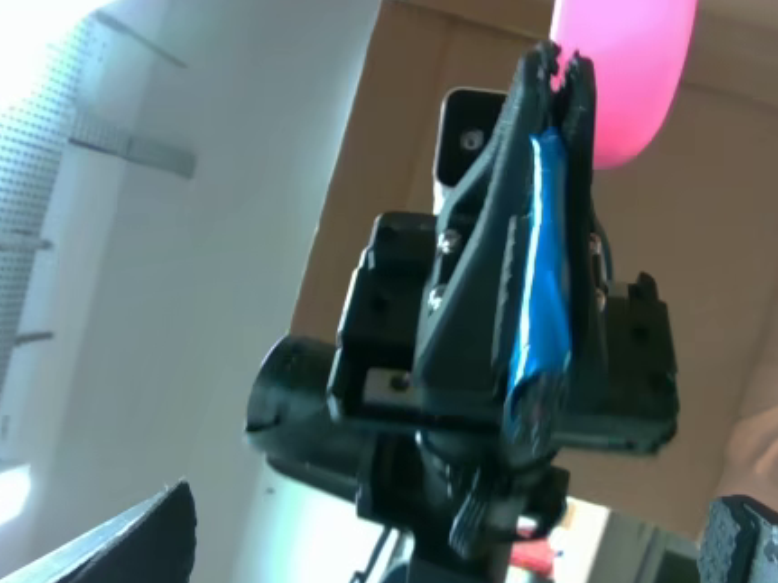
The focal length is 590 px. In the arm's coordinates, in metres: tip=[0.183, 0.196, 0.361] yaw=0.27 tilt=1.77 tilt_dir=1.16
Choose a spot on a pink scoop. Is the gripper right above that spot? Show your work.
Pink scoop: pixel (621, 20)
Where the gripper would land: right of the image
Offset right in the image ≈ 0.109 m (as if seen from straight overhead; perspective puts the point's pixel left of the landing spot)
Offset up in the image ≈ 0.006 m
Image right, in the arm's axes = (cos(yaw), sin(yaw)) = (cos(0.27), sin(0.27)) = (0.964, 0.267)
Image up, in the arm's axes = (-sin(yaw), cos(yaw)) = (-0.267, 0.964)
Move = offset right · image right + offset up · image up = 0.109 · (0.964, 0.267) + 0.006 · (-0.267, 0.964) = (0.103, 0.035) m
Target = tip + move = (0.183, 0.196) + (0.103, 0.035) = (0.286, 0.231) m
Length of the move = √(0.103² + 0.035²) = 0.109 m
Lined up (within 0.02 m)? 0.109 ≥ 0.02, so no
